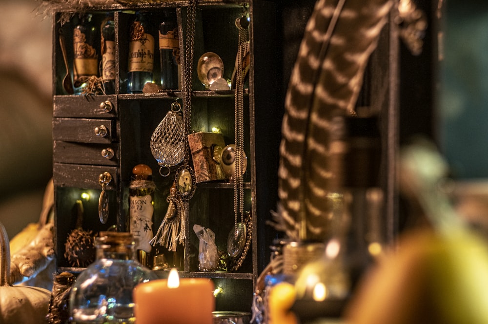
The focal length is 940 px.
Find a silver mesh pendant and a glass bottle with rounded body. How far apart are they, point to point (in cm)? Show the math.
Silver mesh pendant: pixel (169, 140), depth ≈ 113.5 cm
Glass bottle with rounded body: pixel (140, 53), depth ≈ 114.5 cm
Difference in the image plane ≈ 11.1 cm
Depth difference = 114.5 - 113.5 = 1.0 cm
Total distance = √(difference in the image plane² + depth difference²) = √(11.1² + 1.0²) = 11.1 cm
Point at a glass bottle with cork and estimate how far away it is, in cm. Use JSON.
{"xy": [141, 209], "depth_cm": 115.8}
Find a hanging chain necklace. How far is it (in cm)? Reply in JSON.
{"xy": [243, 226], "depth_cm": 112.3}
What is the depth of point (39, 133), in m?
1.389
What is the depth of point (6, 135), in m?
1.394
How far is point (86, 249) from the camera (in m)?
1.172
